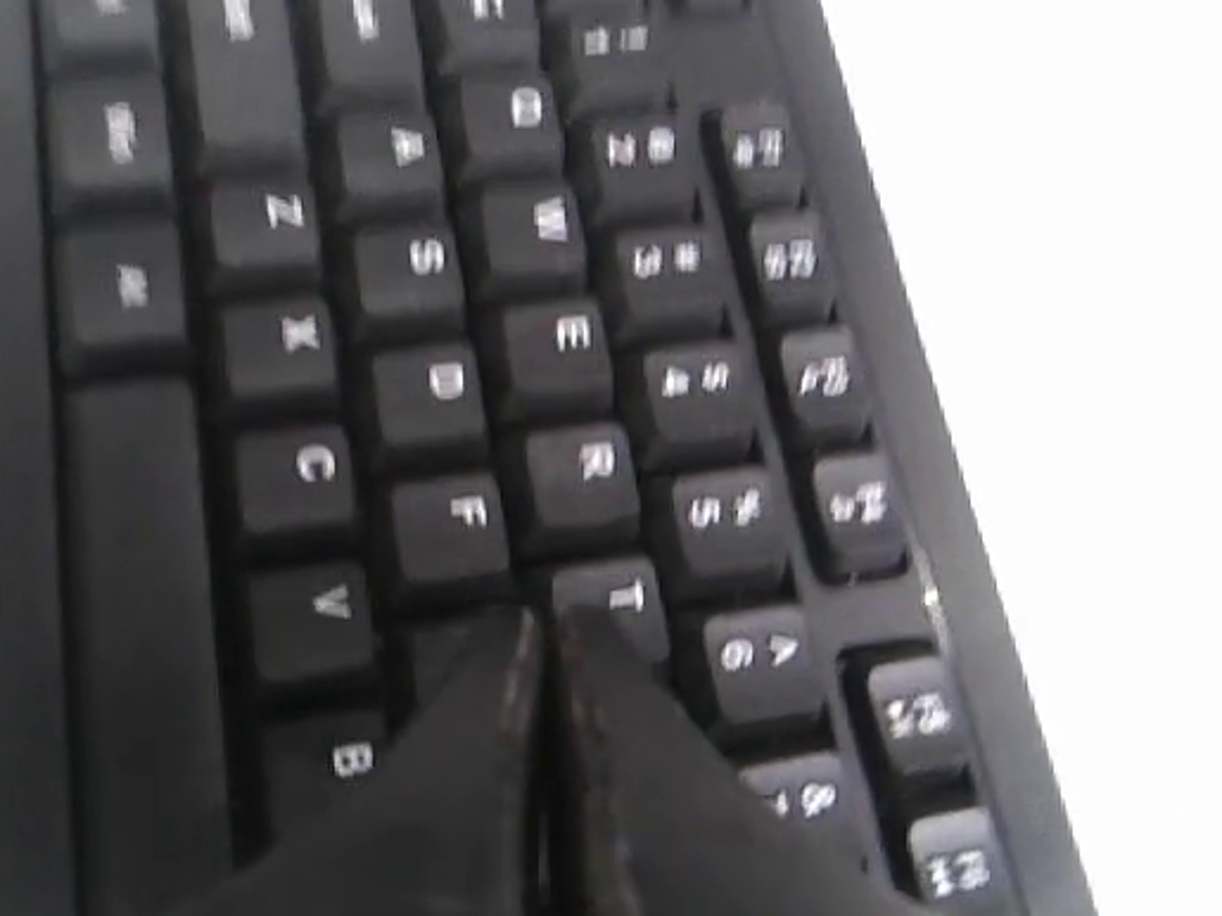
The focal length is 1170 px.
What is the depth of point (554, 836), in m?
0.106
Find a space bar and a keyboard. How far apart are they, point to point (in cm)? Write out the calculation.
Space bar: pixel (150, 779), depth ~ 14.0 cm
Keyboard: pixel (399, 276), depth ~ 16.5 cm
Difference across the image ~ 6.9 cm
Depth difference = 16.5 - 14.0 = 2.5 cm
Distance = sqrt(difference across the image**2 + depth difference**2) = sqrt(6.9**2 + 2.5**2) = 7.3 cm
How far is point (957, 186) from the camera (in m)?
0.212
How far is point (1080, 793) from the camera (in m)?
0.177
